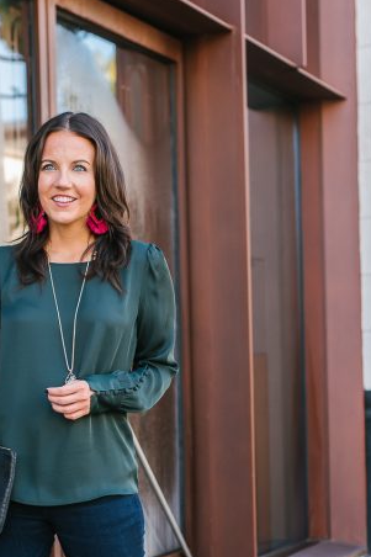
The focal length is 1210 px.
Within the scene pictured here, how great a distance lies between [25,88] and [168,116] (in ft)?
4.64

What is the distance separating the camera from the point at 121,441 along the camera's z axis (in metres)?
3.11

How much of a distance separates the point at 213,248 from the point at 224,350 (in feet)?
1.78

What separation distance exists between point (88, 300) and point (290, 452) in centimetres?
485

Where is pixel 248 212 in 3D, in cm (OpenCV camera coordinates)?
(32, -34, 632)

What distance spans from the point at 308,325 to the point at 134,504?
501 cm

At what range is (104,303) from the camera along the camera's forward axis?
3.06 meters

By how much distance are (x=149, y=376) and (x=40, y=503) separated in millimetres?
438

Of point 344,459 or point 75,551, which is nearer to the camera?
point 75,551

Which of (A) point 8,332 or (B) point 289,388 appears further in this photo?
(B) point 289,388

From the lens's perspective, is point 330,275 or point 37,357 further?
point 330,275

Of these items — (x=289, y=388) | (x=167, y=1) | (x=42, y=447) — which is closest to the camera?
(x=42, y=447)

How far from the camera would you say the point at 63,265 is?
3.10 meters

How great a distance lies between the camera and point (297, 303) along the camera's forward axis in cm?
801

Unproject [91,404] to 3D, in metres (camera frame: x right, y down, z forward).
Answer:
(-0.23, 0.31, 2.97)

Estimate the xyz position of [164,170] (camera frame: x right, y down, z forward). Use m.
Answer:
(-0.11, -0.55, 6.33)

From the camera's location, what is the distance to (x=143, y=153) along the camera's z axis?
20.2 ft

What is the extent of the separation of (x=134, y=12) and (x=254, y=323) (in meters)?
2.15

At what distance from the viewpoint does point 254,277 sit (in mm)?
7347

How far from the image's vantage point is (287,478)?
7.64 meters

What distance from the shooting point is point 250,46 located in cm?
667

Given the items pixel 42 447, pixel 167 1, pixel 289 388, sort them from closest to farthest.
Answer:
pixel 42 447
pixel 167 1
pixel 289 388

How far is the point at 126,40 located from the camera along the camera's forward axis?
599 centimetres
